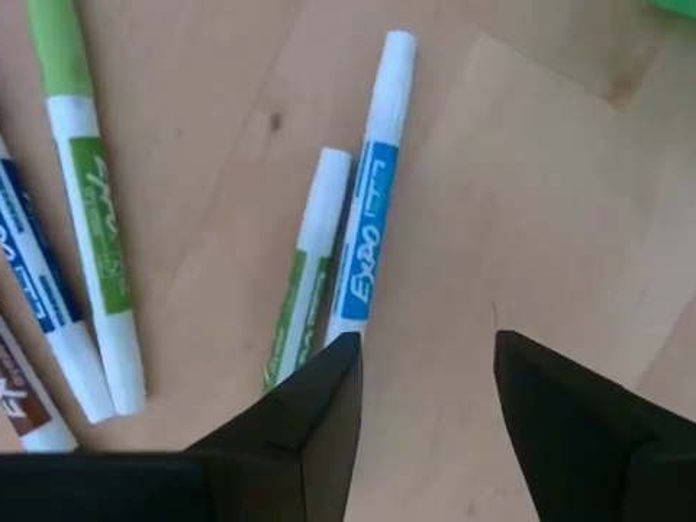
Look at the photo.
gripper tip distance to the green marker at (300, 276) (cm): 3.8
